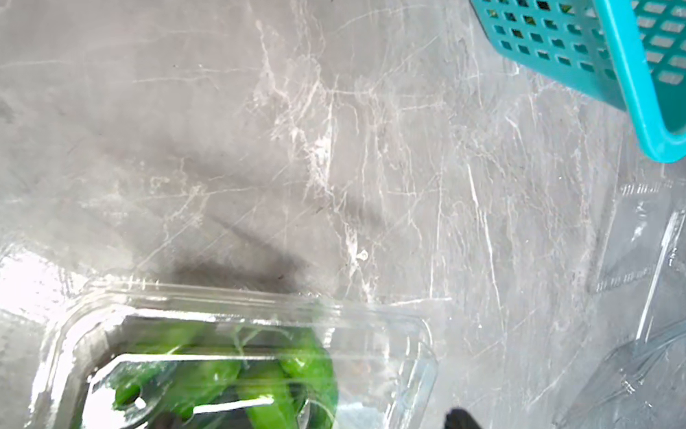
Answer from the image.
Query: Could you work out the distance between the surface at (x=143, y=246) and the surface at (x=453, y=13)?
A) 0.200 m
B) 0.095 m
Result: A
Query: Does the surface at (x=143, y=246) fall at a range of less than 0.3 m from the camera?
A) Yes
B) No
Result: A
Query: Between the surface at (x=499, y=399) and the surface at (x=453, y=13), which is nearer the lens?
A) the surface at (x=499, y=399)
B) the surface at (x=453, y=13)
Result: B
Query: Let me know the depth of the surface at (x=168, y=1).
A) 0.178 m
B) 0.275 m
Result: A
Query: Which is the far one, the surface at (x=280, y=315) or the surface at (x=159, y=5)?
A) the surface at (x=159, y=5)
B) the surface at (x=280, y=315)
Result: B
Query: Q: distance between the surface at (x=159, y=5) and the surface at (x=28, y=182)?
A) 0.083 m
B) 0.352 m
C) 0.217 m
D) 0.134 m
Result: A
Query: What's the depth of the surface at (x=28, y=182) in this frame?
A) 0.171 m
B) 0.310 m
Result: A
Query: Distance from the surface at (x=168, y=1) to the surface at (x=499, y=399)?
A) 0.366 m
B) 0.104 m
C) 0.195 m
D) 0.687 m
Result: A
